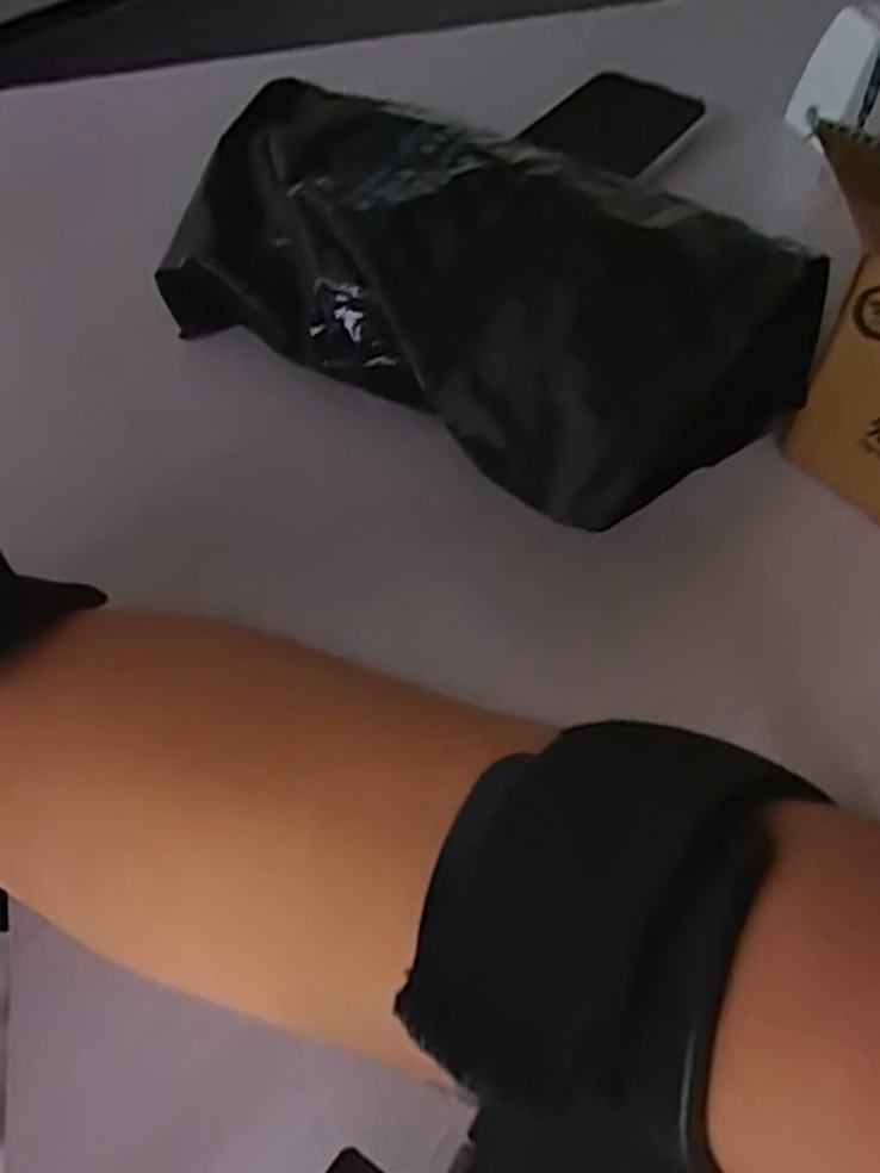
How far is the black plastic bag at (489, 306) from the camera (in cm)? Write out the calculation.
Endpoints: (205, 167), (798, 408)
Real size ≈ 24.8 cm
Apparent size = √((798 − 205)² + (408 − 167)²) = 640 px
Focal length ≈ 880 px
Distance = focal length × real size / apparent size = 880 × 24.8 / 640 = 34.1 cm
